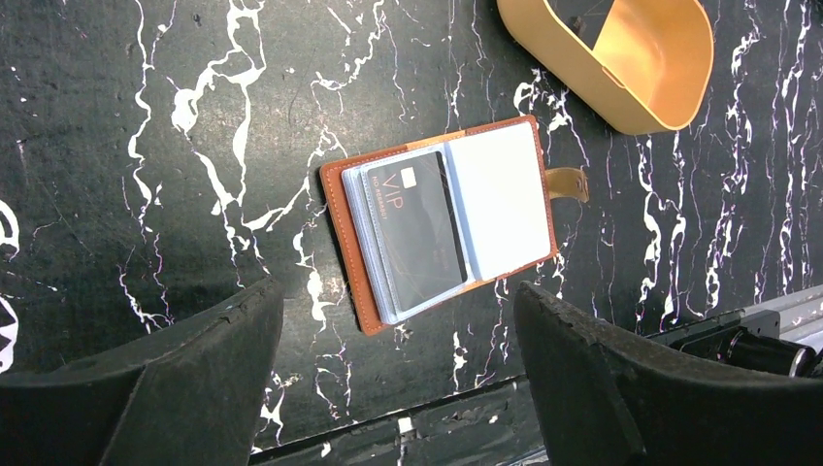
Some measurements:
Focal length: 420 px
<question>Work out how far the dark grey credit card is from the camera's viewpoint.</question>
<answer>Depth: 247 millimetres.</answer>
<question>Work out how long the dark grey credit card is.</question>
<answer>It comes to about 85 millimetres.</answer>
